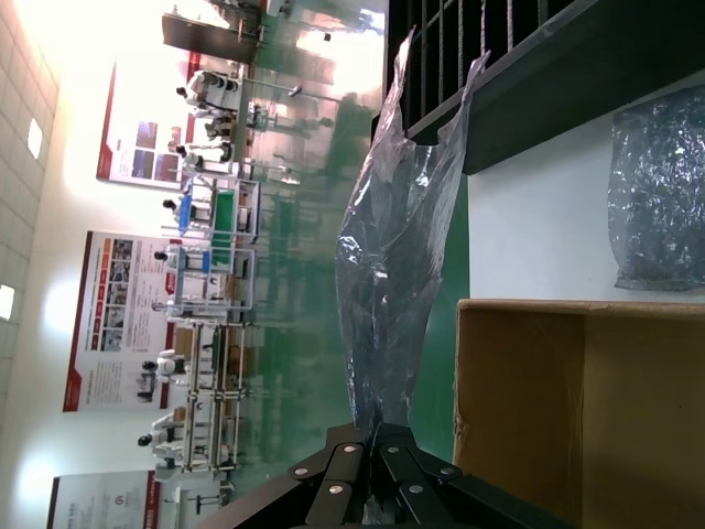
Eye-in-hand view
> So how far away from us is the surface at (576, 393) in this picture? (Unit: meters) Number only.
0.416
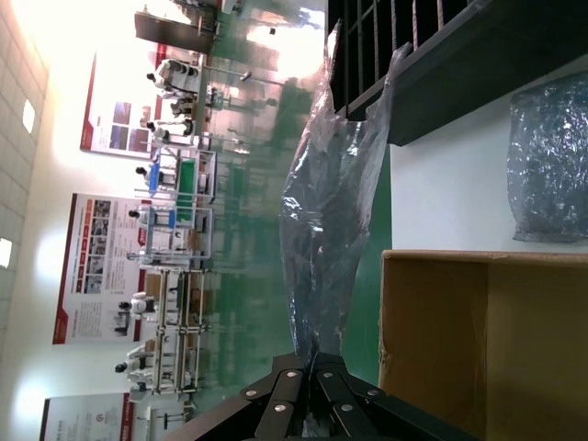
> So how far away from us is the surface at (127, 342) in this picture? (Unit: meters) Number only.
6.070
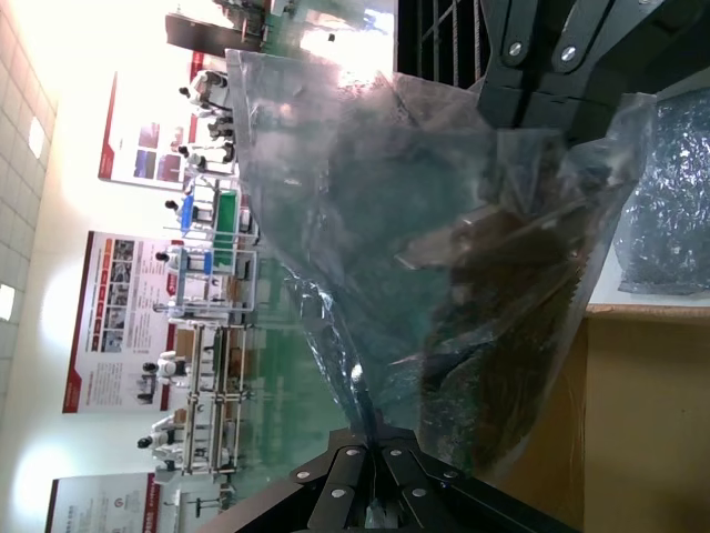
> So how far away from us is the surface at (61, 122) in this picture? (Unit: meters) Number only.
5.720
